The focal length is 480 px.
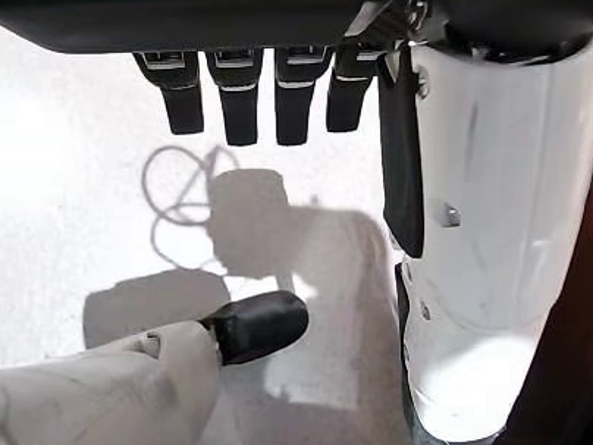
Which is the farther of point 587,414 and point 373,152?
point 373,152

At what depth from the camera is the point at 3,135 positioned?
0.520m

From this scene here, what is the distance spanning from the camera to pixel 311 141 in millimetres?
576

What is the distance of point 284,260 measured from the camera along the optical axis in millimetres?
548

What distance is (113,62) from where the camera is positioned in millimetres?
554

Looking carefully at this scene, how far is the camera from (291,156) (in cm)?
56.9

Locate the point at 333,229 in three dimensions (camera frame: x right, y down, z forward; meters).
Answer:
(0.042, 0.008, 0.562)

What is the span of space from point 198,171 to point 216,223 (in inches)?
2.61

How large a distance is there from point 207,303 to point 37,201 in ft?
0.730

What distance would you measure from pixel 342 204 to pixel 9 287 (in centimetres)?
37.9

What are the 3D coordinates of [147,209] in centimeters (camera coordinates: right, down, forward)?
(-17.1, -1.5, 53.3)

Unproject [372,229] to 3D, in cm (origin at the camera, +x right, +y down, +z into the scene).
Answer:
(8.7, 0.8, 56.9)

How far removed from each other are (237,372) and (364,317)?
0.152 metres

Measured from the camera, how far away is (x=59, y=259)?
0.510m

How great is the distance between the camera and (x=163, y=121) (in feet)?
1.811

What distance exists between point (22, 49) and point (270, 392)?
19.42 inches

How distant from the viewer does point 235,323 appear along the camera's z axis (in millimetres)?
494

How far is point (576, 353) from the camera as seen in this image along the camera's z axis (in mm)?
605

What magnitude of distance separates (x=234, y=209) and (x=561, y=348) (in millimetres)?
423

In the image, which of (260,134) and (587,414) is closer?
(587,414)
